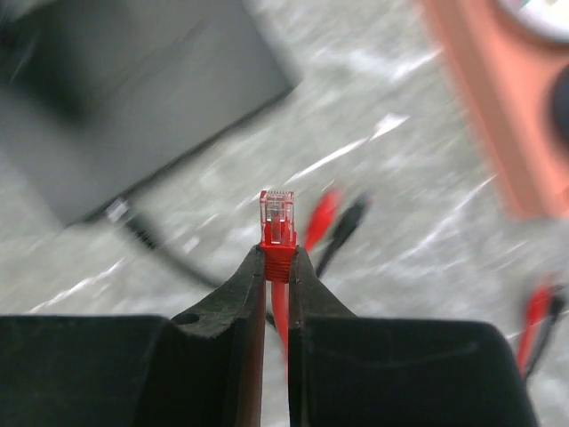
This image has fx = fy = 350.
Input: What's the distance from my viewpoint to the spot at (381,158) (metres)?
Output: around 0.255 metres
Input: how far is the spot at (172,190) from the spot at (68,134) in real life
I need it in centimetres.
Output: around 6.6 centimetres
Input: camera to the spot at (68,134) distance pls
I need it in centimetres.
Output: around 20.3 centimetres
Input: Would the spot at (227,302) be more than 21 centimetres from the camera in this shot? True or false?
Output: false
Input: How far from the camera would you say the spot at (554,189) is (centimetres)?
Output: around 25.6 centimetres
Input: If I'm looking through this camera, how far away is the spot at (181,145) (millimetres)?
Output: around 219 millimetres
